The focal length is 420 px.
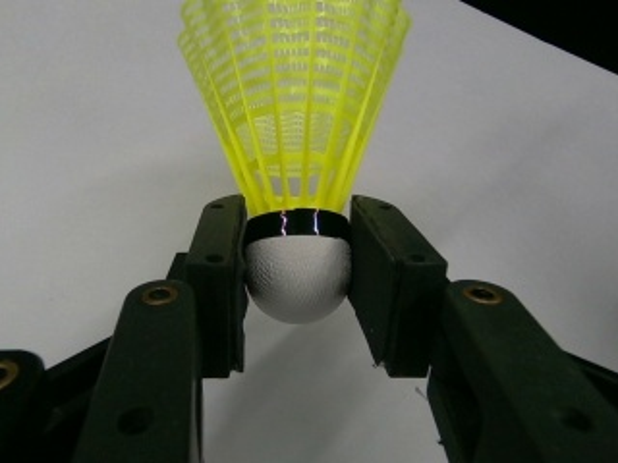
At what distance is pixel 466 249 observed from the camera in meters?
0.174

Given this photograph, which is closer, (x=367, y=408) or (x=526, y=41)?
(x=367, y=408)

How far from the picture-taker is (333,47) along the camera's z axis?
88 mm

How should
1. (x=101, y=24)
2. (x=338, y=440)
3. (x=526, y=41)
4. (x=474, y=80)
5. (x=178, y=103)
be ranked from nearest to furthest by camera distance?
(x=338, y=440), (x=178, y=103), (x=101, y=24), (x=474, y=80), (x=526, y=41)

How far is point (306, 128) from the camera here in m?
0.088

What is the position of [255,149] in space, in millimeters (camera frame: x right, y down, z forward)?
(-11, -17, 86)

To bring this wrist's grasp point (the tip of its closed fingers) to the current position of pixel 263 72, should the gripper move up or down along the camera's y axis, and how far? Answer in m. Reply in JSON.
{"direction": "up", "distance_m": 0.039}

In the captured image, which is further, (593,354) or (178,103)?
(178,103)

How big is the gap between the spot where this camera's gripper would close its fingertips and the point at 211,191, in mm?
68

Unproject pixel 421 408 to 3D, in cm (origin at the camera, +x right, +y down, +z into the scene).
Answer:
(3.4, 5.3, 12.9)

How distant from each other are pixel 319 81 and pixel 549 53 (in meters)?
0.287

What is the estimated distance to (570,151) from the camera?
233mm

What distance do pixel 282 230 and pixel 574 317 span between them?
0.134m

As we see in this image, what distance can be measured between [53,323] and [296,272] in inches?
3.30

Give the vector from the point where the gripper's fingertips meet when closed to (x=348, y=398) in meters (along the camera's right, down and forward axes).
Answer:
(0.012, 0.044, 0.014)

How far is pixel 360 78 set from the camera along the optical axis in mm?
93

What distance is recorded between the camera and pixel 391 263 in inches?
3.05

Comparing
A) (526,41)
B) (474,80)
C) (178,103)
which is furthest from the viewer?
(526,41)

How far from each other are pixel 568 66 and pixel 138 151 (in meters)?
0.288

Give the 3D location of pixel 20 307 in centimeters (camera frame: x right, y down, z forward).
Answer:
(-8.9, 2.4, 12.0)

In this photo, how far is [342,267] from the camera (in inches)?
3.60

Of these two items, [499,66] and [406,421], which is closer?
[406,421]

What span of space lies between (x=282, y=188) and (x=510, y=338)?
0.049 m

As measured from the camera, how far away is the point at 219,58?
0.087 m

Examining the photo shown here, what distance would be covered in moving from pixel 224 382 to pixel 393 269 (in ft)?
0.230

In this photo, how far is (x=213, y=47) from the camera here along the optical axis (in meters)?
0.087

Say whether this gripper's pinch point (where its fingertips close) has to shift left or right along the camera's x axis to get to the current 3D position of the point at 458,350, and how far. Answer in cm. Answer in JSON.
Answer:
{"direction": "right", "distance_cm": 2.3}
